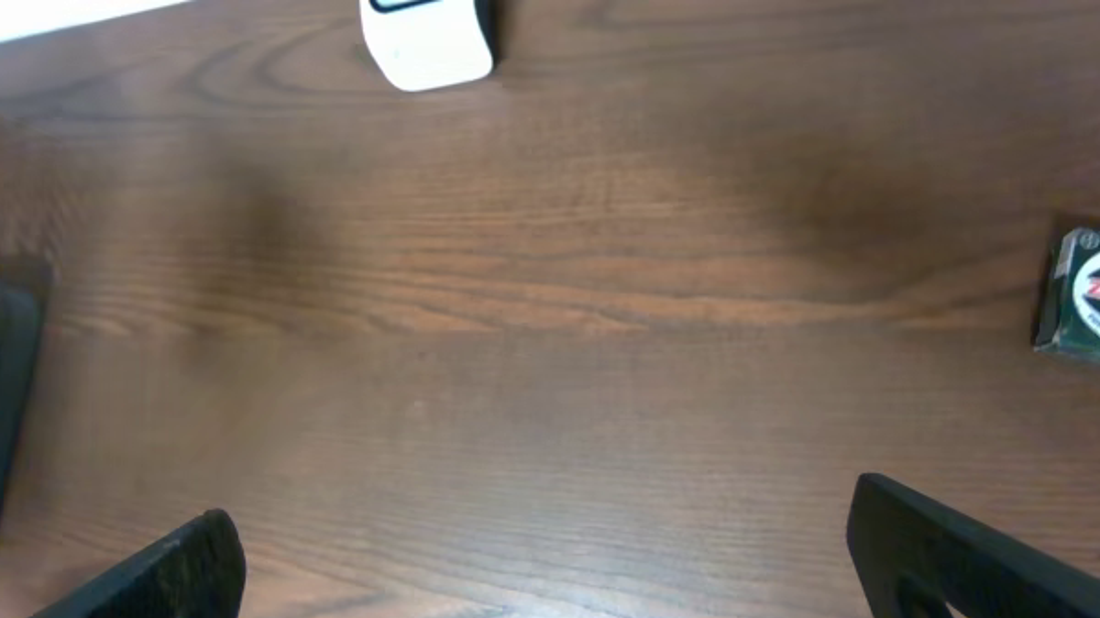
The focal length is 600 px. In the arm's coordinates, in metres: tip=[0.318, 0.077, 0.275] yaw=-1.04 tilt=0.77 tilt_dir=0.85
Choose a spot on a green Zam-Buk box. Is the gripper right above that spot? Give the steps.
Green Zam-Buk box: pixel (1078, 305)
Spot straight below the gripper: (664, 517)
Error right in the image ≈ 0.212 m
Error up in the image ≈ 0.105 m
Image right, in the arm's axes = (cos(yaw), sin(yaw)) = (cos(-1.04), sin(-1.04)) = (0.506, -0.862)
Image up, in the arm's axes = (-sin(yaw), cos(yaw)) = (0.862, 0.506)
Move = error right × image right + error up × image up = 0.212 × (0.506, -0.862) + 0.105 × (0.862, 0.506) = (0.198, -0.130) m
New position = tip + move = (0.318, 0.077) + (0.198, -0.130) = (0.516, -0.053) m
Length of the move = √(0.198² + (-0.130)²) = 0.237 m
Lined up (within 0.02 m)? 0.237 ≥ 0.02, so no
